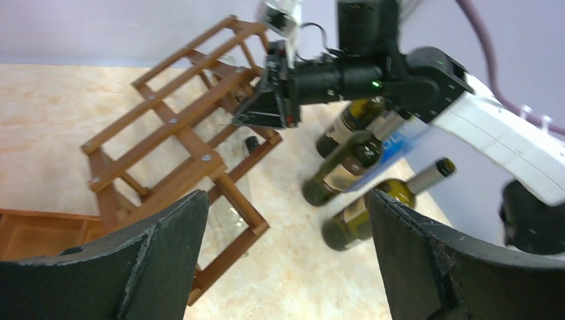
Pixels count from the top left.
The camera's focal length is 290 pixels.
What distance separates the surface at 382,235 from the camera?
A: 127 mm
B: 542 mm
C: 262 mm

A

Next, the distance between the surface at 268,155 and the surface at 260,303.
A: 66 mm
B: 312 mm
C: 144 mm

B

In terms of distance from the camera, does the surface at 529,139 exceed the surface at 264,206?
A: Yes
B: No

B

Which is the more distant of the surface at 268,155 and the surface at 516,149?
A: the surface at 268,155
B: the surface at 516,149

A

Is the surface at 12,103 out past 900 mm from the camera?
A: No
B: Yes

A

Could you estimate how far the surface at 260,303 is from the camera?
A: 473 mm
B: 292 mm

A

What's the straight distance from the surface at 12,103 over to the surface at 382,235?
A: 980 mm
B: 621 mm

B

